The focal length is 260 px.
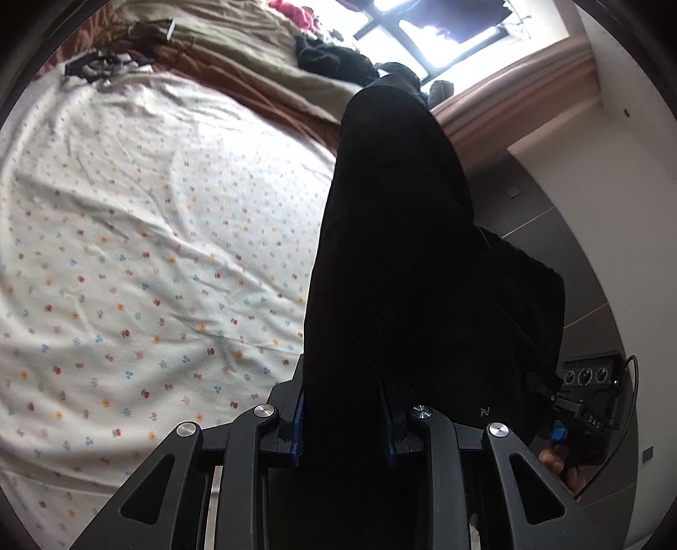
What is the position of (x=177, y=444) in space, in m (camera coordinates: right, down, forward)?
(-0.046, 0.042, 0.053)

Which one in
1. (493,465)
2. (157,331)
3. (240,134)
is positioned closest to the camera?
(493,465)

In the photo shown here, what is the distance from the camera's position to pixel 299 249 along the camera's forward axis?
0.377 m

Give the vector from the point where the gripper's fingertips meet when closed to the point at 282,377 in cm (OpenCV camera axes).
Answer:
(-5.9, 5.1, 12.1)

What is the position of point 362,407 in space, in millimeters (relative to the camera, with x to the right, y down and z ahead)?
(8, 39, 83)

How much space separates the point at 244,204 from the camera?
0.333m

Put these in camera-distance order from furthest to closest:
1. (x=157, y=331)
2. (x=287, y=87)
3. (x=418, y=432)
1. (x=287, y=87)
2. (x=157, y=331)
3. (x=418, y=432)

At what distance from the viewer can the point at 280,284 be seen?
314mm

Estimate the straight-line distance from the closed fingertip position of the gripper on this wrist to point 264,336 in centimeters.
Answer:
15.3

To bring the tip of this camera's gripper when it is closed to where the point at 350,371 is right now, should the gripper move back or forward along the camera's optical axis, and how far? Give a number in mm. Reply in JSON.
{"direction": "back", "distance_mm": 47}

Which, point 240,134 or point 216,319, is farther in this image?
point 240,134

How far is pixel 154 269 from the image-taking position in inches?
8.29

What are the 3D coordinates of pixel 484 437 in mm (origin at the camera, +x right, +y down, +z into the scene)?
(43, 43, 60)

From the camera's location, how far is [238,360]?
0.230 metres

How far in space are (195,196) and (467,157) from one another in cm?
182.5

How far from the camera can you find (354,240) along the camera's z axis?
3.33 inches

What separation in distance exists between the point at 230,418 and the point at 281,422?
169 millimetres

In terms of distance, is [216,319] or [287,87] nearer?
[216,319]

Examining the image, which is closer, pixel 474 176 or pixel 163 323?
pixel 163 323

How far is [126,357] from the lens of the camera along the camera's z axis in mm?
160

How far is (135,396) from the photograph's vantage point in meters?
0.150

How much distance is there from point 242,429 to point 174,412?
0.533ft

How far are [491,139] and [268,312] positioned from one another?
6.229ft

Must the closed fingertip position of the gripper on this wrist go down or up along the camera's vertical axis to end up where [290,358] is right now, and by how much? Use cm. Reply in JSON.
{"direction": "down", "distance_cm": 3.5}

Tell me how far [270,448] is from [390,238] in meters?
0.077

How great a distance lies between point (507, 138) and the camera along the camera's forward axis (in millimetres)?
1349

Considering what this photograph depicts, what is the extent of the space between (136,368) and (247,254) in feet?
0.603
